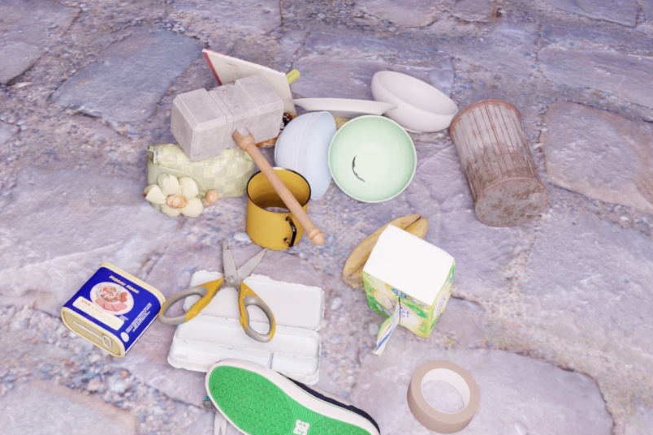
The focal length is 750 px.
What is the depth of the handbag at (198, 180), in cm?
120.7
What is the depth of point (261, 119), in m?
1.081
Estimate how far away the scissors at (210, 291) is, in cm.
108.1
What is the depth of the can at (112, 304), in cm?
104.5
